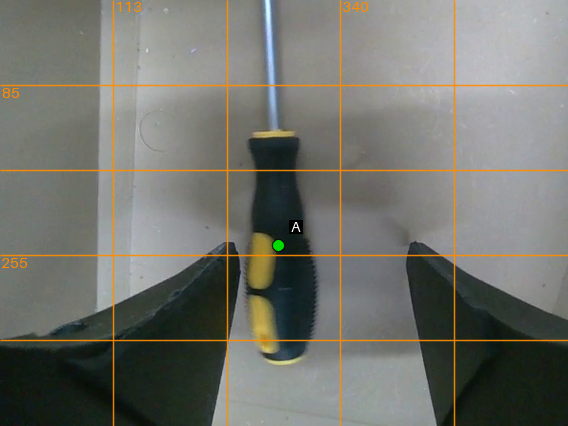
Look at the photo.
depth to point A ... 15.2 cm.
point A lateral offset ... 1.7 cm to the left.
